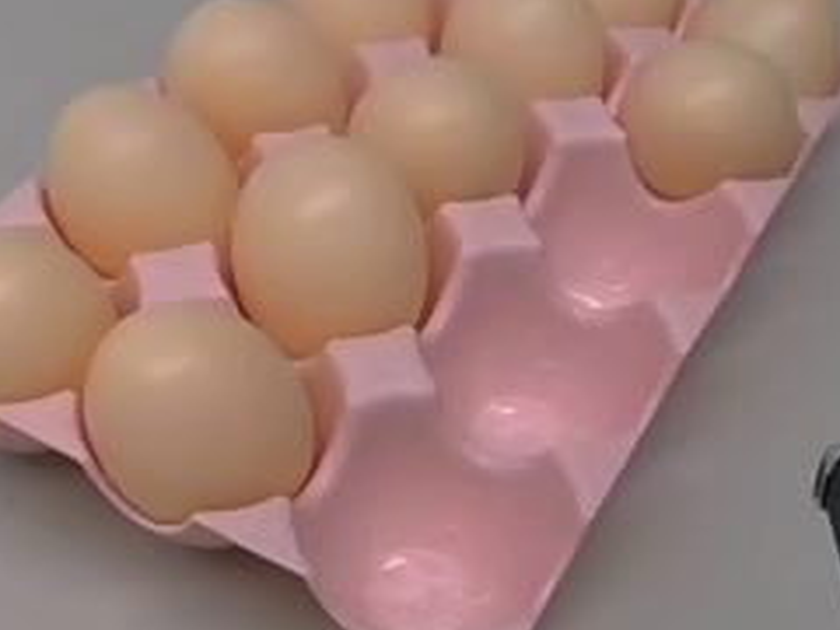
How wide should I open the fingers to get around the smooth orange-tan egg at (194, 411)?
Answer:
3.7 cm
Who is nearer to the camera, the smooth orange-tan egg at (194, 411) or the pale pink egg carton at (484, 428)?
Answer:
The smooth orange-tan egg
Estimate the distance that separates the smooth orange-tan egg at (194, 411) and the pale pink egg carton at (484, 428).
Answer:
7.2 cm
